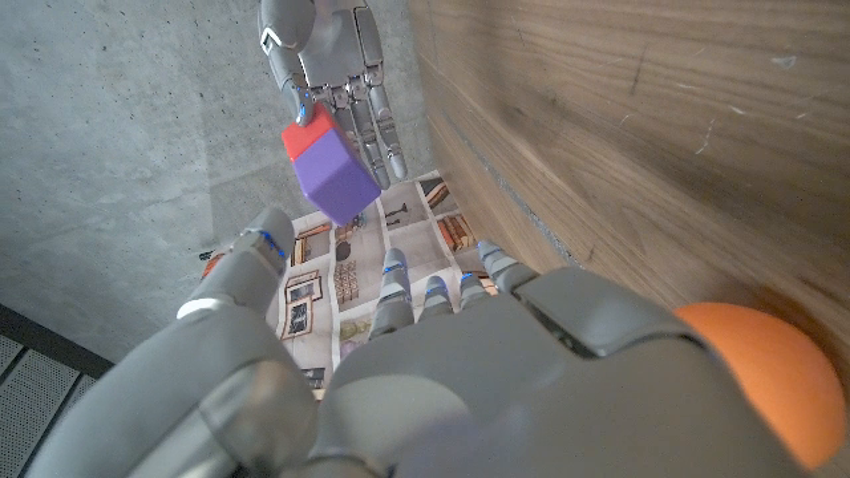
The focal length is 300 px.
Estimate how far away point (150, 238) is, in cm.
99.5
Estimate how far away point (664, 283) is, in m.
0.220
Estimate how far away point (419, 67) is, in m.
0.838
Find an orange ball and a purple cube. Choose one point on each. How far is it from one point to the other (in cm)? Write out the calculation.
Orange ball: pixel (751, 375), depth ≈ 13.0 cm
Purple cube: pixel (336, 178), depth ≈ 19.2 cm
Difference across the image ≈ 21.8 cm
Depth difference = 19.2 - 13.0 = 6.2 cm
Straight-line distance = √(difference across the image² + depth difference²) = √(21.8² + 6.2²) = 22.7 cm
